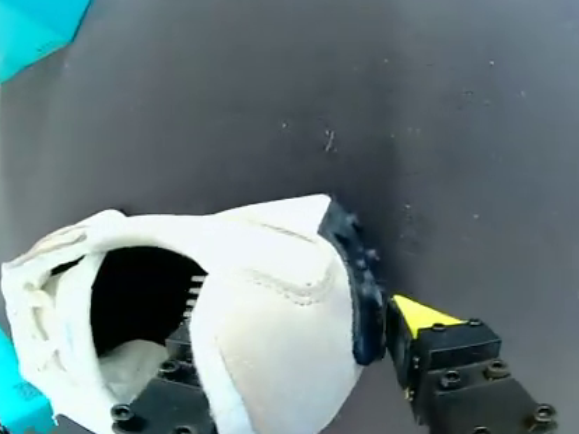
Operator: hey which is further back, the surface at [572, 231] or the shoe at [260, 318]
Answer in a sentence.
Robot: Comparing how far the surface at [572, 231] and the shoe at [260, 318] are from the camera, the farther is the surface at [572, 231].
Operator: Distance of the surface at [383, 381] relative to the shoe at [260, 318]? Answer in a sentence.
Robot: The shoe at [260, 318] and the surface at [383, 381] are 13.0 centimeters apart.
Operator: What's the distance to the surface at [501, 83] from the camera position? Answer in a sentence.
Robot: From the viewpoint of this photo, the surface at [501, 83] is 13.2 centimeters away.
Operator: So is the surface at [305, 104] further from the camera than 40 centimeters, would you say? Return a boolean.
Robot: False
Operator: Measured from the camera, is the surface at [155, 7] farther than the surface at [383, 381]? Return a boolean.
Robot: True
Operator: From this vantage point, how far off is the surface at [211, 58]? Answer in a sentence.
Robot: The photo places the surface at [211, 58] at a depth of 17.7 centimeters.
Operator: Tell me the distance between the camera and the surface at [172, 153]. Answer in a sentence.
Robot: Looking through the camera, the surface at [172, 153] is about 18.3 centimeters away.
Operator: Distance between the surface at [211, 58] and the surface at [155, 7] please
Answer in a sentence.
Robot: The real-world distance between the surface at [211, 58] and the surface at [155, 7] is approximately 10.0 centimeters.
